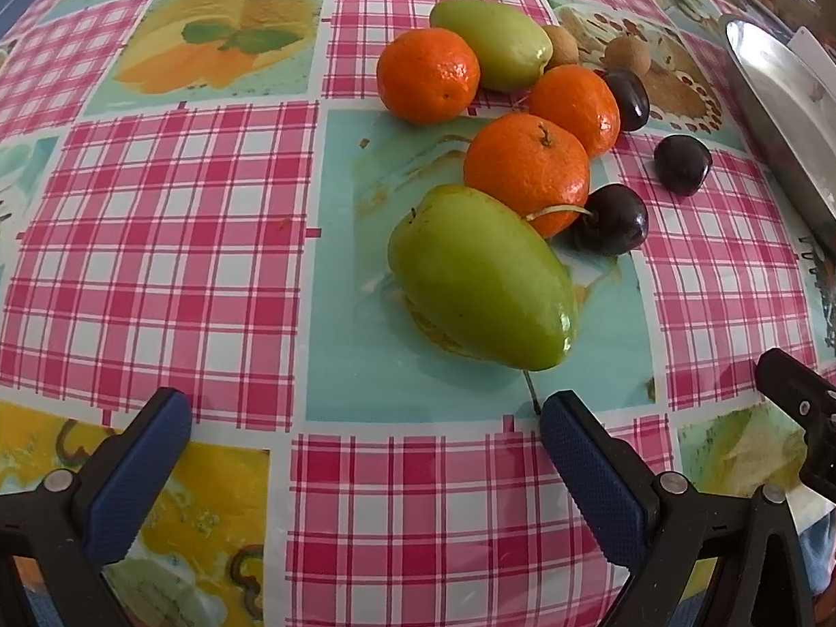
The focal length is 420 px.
(1) Would a 1.5cm gap between the fingers be too small for the green fruit at (x=470, y=264)? Return JSON.
Solution: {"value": true}
(2) the move from the green fruit at (x=470, y=264) to the orange at (x=428, y=73) in camera left/right, up/down, forward/back? Measure in cm. Count right and up and forward as positive. Return JSON.
Solution: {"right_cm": -0.3, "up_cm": 6.4, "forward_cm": 3.4}
